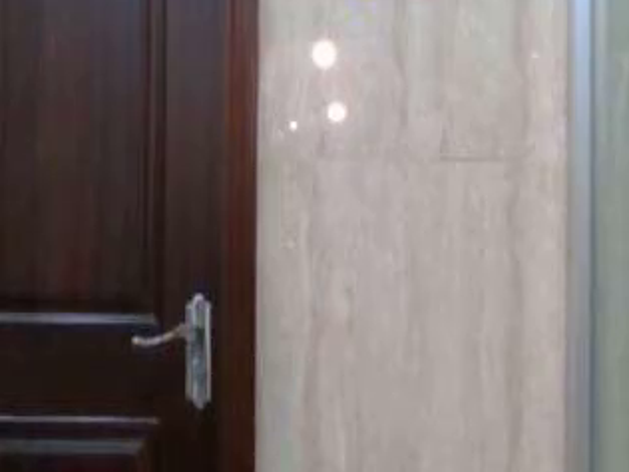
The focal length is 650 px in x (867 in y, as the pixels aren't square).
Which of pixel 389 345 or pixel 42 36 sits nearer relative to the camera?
pixel 389 345

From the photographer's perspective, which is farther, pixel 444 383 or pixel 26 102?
pixel 26 102

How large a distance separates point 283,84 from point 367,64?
143 mm

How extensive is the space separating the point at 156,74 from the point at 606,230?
2.675 feet

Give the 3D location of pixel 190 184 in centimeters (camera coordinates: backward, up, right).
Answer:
(-120.9, 6.9, -22.5)

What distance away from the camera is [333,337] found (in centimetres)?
108.1

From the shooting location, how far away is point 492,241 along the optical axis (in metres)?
1.077

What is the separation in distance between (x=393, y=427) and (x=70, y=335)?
1.973 ft

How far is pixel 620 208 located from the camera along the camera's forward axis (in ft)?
3.348

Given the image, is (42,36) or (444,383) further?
(42,36)

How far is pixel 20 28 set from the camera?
124.9cm

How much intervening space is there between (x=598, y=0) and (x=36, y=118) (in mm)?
996

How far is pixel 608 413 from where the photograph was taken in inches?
38.98

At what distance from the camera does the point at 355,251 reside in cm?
108.8

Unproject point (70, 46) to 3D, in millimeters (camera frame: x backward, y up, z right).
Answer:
(-1241, 259, -447)

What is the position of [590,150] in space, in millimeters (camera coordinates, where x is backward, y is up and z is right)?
(-1040, 104, 451)

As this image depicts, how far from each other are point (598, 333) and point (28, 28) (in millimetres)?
1088

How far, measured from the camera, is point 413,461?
1059mm

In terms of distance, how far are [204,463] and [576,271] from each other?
0.697m

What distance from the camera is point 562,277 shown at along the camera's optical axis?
1.067 metres

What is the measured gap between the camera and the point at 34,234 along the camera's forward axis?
122.2 cm
